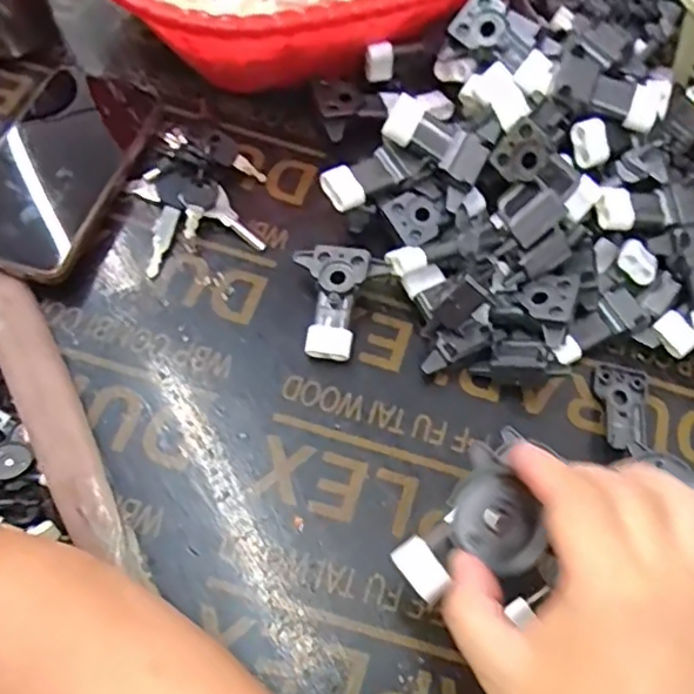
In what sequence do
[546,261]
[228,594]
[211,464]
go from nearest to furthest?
1. [228,594]
2. [211,464]
3. [546,261]

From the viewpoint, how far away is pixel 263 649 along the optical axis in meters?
0.315

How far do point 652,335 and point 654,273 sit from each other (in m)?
0.038

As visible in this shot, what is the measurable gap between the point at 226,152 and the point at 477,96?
6.53 inches

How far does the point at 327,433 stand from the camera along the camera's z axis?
0.379 metres

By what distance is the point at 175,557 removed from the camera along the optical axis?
13.24 inches

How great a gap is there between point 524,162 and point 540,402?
144 mm

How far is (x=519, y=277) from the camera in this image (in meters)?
0.402

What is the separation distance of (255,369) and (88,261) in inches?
4.81

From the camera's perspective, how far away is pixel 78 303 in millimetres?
410

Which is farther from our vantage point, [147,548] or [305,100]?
[305,100]

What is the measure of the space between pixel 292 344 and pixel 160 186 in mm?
138

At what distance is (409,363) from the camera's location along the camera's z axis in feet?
1.330

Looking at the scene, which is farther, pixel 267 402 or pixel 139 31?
pixel 139 31

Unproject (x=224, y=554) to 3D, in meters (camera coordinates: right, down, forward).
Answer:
(-0.064, 0.111, 0.338)

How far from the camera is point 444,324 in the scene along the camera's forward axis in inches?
15.17

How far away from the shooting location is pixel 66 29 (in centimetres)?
53.5

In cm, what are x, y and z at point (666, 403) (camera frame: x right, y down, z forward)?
(20.0, 3.8, 39.9)

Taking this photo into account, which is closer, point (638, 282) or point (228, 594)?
point (228, 594)

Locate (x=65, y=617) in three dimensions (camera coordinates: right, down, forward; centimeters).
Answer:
(-11.6, 11.3, 26.5)

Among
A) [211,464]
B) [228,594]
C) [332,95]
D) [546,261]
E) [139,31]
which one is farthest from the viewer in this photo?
[139,31]

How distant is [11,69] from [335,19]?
0.784 feet

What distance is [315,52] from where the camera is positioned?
46.6cm
